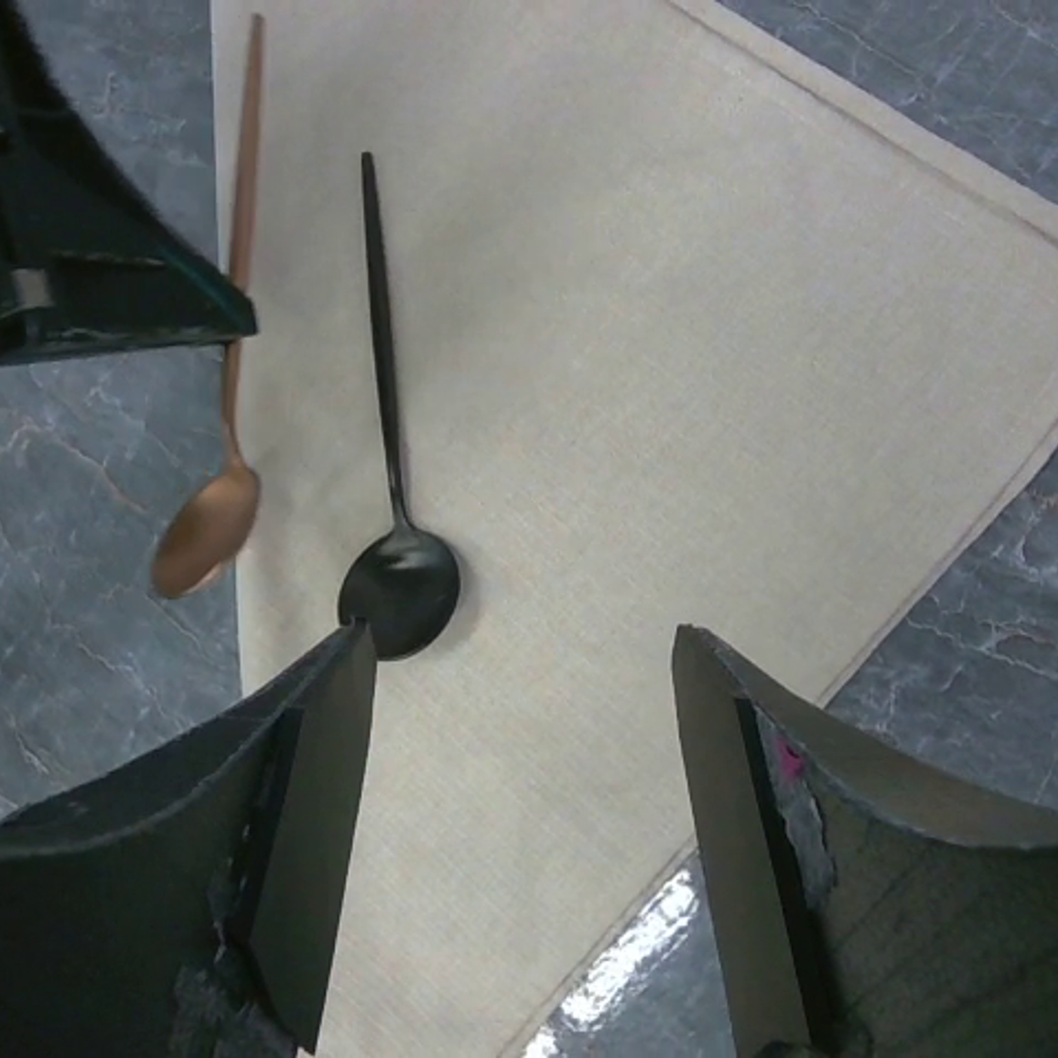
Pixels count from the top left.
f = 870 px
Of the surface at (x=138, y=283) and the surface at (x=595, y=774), the surface at (x=595, y=774) is lower.
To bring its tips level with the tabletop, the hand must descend 17.6 cm.
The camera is 32.1 cm above the tabletop.
